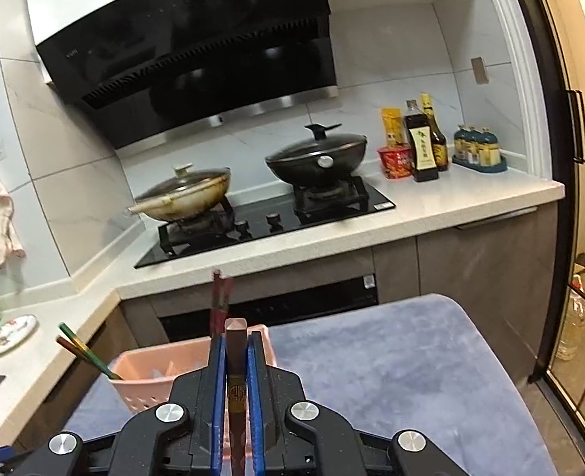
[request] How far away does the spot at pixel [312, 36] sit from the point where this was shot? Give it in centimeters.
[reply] 98.9 cm.
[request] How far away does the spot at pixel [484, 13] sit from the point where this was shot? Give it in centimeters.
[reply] 82.6 cm.
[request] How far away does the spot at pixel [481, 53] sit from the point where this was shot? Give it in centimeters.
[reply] 95.8 cm.
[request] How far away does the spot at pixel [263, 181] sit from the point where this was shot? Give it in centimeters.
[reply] 134.5 cm.
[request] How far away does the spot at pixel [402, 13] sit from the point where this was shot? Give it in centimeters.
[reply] 113.6 cm.
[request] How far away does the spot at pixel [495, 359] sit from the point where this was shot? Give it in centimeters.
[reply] 39.5 cm.
